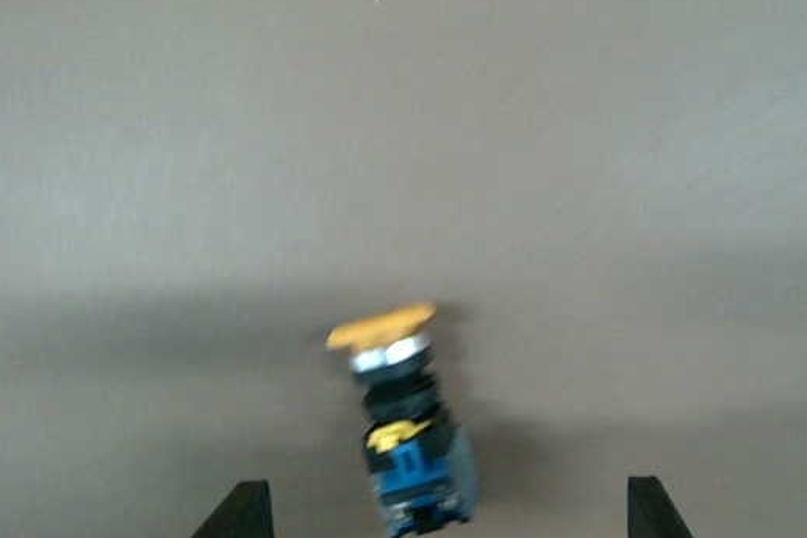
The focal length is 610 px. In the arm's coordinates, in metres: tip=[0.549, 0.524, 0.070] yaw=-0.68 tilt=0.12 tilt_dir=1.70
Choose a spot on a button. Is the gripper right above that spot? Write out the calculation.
Button: at (402, 424)
Going straight down, the gripper lands at: (476, 412)
Error right in the image ≈ -0.024 m
Error up in the image ≈ 0.003 m
Image right, in the arm's axes = (cos(yaw), sin(yaw)) = (cos(-0.68), sin(-0.68)) = (0.778, -0.629)
Image up, in the arm's axes = (-sin(yaw), cos(yaw)) = (0.629, 0.778)
Move = error right × image right + error up × image up = -0.024 × (0.778, -0.629) + 0.003 × (0.629, 0.778) = (-0.017, 0.017) m
Target = tip + move = (0.549, 0.524) + (-0.017, 0.017) = (0.532, 0.541) m
Distance to move = √((-0.017)² + 0.017²) = 0.024 m
Lined up (within 0.02 m)? 0.024 ≥ 0.02, so no
